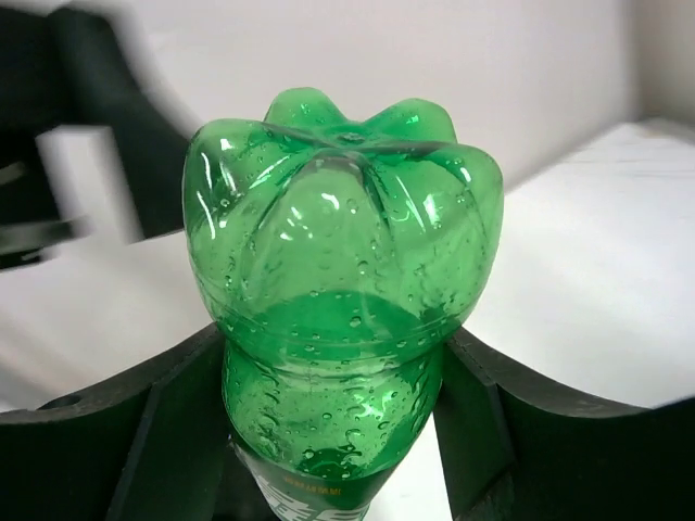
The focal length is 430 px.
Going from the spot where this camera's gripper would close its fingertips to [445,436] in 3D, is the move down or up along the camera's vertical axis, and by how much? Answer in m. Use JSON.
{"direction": "down", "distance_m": 0.028}

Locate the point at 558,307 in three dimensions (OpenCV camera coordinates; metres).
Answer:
(0.256, 0.054, 0.523)

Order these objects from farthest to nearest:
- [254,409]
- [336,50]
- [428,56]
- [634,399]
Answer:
[428,56], [336,50], [634,399], [254,409]

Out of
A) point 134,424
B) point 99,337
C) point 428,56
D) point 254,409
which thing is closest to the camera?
point 134,424

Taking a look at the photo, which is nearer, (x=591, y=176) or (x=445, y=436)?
(x=445, y=436)

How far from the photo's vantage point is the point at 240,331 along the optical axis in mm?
97

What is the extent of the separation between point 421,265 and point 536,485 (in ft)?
0.152

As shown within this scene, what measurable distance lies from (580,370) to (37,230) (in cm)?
49.3

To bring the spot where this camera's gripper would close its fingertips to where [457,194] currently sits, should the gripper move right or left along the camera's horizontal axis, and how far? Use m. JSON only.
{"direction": "right", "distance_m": 0.029}

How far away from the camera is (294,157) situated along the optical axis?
8.9 centimetres

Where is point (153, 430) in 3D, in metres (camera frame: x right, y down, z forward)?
(-0.037, 0.031, 0.079)

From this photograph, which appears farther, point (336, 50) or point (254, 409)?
point (336, 50)

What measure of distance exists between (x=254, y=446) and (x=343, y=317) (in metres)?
0.046

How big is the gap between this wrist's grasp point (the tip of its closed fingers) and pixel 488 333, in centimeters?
43.8

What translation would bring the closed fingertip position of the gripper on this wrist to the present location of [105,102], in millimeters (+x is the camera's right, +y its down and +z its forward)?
(-91, -83, 18)

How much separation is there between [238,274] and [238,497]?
0.409 m

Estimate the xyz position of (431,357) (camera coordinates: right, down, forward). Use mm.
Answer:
(21, 24, 110)

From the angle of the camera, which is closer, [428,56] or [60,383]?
[428,56]

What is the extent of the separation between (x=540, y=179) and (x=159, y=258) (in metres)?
0.598

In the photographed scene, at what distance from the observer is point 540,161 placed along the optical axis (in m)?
0.718

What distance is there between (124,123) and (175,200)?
38mm

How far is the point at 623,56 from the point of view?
2.205 feet

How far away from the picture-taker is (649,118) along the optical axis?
69.3 centimetres

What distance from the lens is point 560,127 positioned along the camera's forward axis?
2.312 ft

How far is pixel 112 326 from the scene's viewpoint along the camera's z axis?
0.635m

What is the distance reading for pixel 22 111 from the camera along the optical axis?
0.168m

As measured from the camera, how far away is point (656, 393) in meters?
0.416
